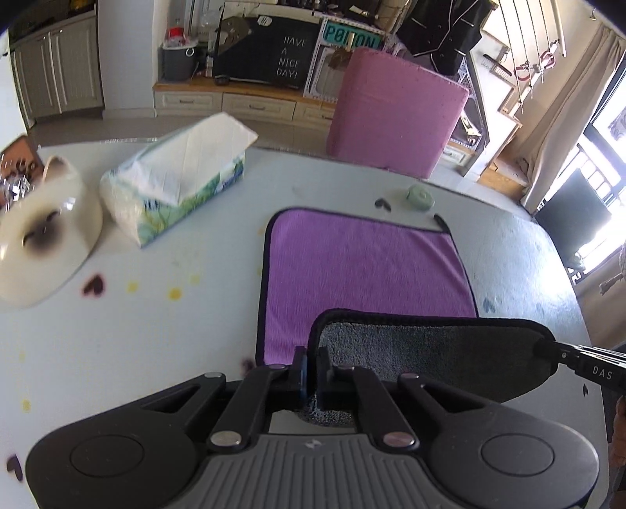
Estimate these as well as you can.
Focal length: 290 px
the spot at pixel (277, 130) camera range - 171 cm
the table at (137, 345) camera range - 24 cm
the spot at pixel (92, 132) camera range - 140 cm
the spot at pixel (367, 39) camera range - 122 cm
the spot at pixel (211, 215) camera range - 34 cm
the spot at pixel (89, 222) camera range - 25 cm
